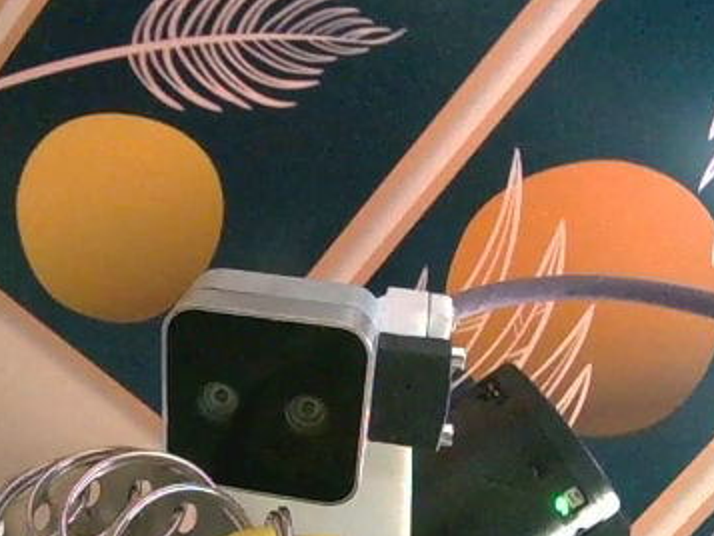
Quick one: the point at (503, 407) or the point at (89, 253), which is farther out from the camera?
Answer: the point at (89, 253)
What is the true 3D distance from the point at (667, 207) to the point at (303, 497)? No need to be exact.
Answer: 0.57 m
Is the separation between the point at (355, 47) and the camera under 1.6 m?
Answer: yes
